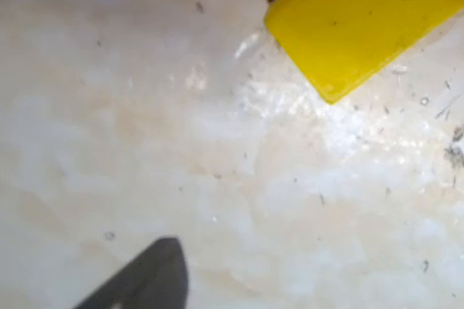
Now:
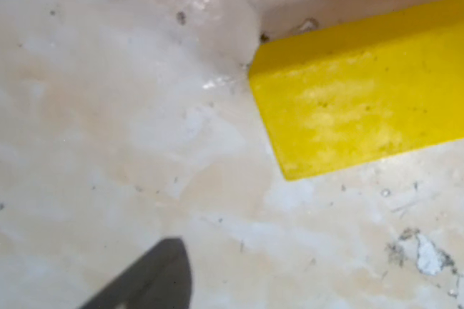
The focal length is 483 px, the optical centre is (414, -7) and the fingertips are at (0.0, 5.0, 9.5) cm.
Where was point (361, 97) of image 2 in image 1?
[361, 5]
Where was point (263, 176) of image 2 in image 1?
[316, 124]
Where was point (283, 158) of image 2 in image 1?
[319, 84]
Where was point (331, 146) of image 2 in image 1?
[354, 58]
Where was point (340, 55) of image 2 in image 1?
out of view
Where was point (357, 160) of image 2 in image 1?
[381, 63]
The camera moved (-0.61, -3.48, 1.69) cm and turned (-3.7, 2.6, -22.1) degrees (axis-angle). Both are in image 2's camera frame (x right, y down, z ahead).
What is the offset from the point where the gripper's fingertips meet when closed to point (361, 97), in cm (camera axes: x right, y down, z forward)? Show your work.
Same point in image 1: (361, 5)
Lens distortion: small
Corrected for the turn = (361, 5) rotated by (3.7, -2.6, 22.1) degrees = (344, -51)
Parallax in y = -51 - 97 = -148 px
Pixels from centre = -51 - (-7) = -44 px
Depth = (focal length · move down - pixels from centre · move ahead) / parallax = (483 · (-3.48) - (-44) · 1.69) / (-148) = (-1680.84 - (-74.36)) / (-148) = -1606.48 / (-148) = 10.9 cm
Right of the camera = (x - centre x) · depth / focal length = (361 - 414) · 10.9 / 483 = -1.2 cm
Down from the camera = (y - centre y) · depth / focal length = (97 - (-7)) · 10.9 / 483 = 2.3 cm
From the fingertips = (right, down, depth) - fingertips = (-1.2, 2.3, 10.9) - (0.0, 5.0, 9.5) = (-1.2, -2.7, 1.4) cm
Between the fingers? no
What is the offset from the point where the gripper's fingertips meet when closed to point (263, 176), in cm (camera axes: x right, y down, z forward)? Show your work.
Same point in image 1: (316, 124)
Lens distortion: small
Corrected for the turn = (316, 124) rotated by (3.7, -2.6, 22.1) degrees = (258, 43)
Parallax in y = 43 - 176 = -133 px
Pixels from centre = 43 - (-7) = 50 px
Depth = (focal length · move down - pixels from centre · move ahead) / parallax = (483 · (-3.48) - 50 · 1.69) / (-133) = (-1680.84 - 84.5) / (-133) = -1765.34 / (-133) = 13.3 cm
Right of the camera ≈ -4.1 cm
Down from the camera ≈ 4.7 cm
From the fingertips = (right, down, depth) - fingertips = (-4.1, 4.7, 13.3) - (0.0, 5.0, 9.5) = (-4.1, -0.3, 3.8) cm
Between the fingers? no
